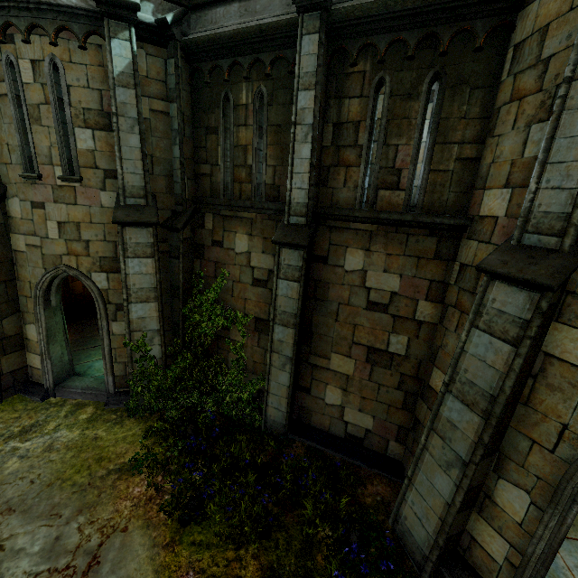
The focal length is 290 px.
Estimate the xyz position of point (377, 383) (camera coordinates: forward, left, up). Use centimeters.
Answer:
(681, -210, -222)

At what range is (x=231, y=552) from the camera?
5.12 meters

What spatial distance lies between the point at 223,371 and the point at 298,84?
726cm

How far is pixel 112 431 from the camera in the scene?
7594 mm

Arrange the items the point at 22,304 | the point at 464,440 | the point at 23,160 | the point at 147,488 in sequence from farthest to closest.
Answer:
the point at 22,304
the point at 23,160
the point at 147,488
the point at 464,440

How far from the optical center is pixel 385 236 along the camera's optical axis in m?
6.22

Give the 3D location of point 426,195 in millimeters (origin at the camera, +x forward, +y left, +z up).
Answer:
(5766, -2748, 1865)

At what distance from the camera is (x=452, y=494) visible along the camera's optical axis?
4566 millimetres

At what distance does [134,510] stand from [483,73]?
10.3 metres

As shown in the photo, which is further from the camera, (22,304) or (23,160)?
(22,304)

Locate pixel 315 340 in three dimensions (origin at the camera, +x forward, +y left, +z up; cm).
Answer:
(732, -67, -131)

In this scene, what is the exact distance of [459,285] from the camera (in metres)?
5.56

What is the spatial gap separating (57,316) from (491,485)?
11.1 metres

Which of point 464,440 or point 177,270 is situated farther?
point 177,270

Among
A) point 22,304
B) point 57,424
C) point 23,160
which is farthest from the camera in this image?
point 22,304

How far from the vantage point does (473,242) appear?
17.4 feet

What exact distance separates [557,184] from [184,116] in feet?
25.4

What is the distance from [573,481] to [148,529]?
6.81m

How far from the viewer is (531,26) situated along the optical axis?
4.30 metres

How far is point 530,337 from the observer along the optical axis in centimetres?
373

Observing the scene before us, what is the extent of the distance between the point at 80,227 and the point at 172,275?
252 cm

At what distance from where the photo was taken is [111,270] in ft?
25.7

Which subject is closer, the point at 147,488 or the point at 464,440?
the point at 464,440
